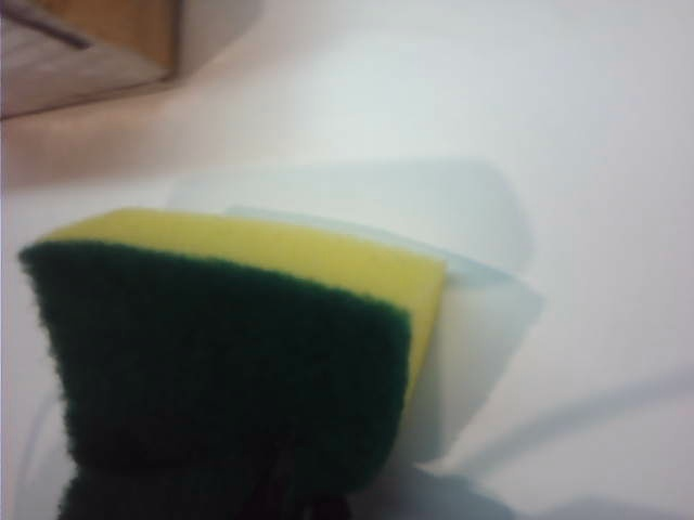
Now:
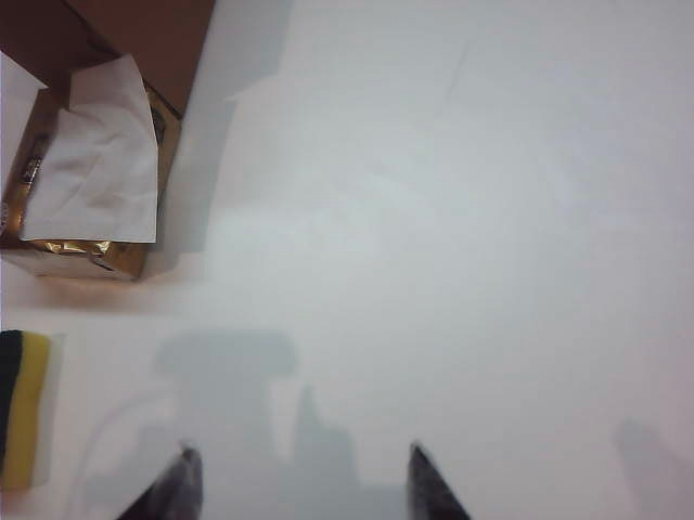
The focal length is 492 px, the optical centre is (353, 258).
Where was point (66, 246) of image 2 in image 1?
out of view
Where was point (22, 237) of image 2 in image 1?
out of view
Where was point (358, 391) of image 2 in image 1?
out of view
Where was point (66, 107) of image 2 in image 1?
out of view
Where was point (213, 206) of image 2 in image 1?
out of view
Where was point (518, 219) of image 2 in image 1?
out of view
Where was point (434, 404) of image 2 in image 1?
out of view
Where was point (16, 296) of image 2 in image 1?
out of view
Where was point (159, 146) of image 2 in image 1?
out of view
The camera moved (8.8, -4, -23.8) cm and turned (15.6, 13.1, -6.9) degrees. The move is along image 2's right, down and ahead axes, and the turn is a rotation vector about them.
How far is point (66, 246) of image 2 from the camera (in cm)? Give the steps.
In image 1: out of view, so can't triangulate
Estimated depth ≈ 32.5 cm
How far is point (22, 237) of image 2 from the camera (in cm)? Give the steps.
In image 1: out of view, so can't triangulate
Estimated depth ≈ 32.8 cm
